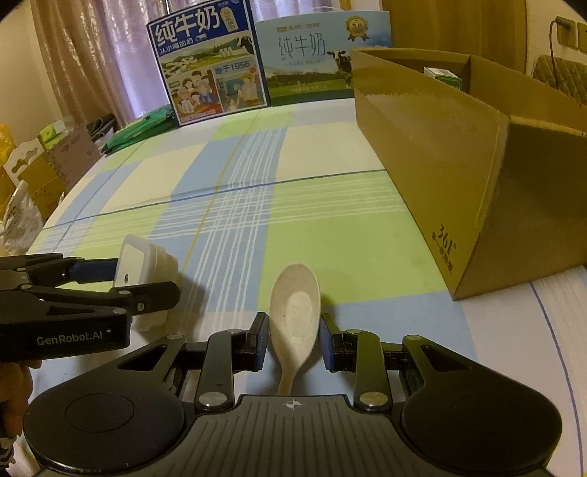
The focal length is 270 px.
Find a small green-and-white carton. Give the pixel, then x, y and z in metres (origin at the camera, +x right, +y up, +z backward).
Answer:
(442, 75), at (0.149, 0.176, -0.199)

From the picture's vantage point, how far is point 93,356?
18.1cm

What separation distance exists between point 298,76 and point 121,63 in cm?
137.7

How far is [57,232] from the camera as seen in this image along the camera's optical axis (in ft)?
1.172

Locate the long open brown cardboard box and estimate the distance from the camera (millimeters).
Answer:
[433,154], 162 millimeters

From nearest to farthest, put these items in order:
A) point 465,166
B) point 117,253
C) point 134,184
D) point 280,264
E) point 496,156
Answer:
point 496,156, point 465,166, point 280,264, point 117,253, point 134,184

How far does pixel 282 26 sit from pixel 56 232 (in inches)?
22.70

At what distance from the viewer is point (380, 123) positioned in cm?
26.9

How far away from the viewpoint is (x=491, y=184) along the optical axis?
4.13 inches

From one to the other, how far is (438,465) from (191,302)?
20.8cm

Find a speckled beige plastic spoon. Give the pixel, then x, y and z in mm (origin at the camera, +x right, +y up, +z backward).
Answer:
(295, 308), at (2, -30, -150)

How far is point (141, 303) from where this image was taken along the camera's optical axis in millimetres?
143

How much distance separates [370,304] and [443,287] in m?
0.058

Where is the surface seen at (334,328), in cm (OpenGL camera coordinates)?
(1.8, -3.2, -11.5)

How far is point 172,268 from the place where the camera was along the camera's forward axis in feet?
0.590

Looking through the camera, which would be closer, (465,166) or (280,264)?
(465,166)

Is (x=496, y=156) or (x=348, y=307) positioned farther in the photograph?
(x=348, y=307)

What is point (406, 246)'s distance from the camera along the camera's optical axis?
0.215 m

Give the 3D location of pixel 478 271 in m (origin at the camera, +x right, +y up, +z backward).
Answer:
(0.119, -0.011, -0.146)

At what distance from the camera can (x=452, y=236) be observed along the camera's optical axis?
0.523 ft
